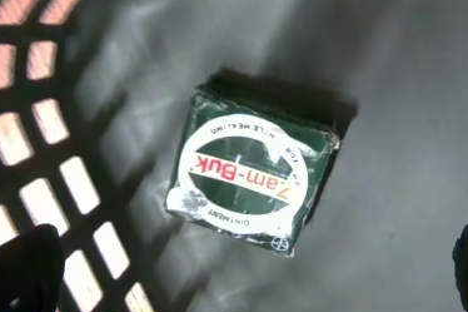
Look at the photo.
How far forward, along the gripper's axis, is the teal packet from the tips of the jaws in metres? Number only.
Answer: 0.075
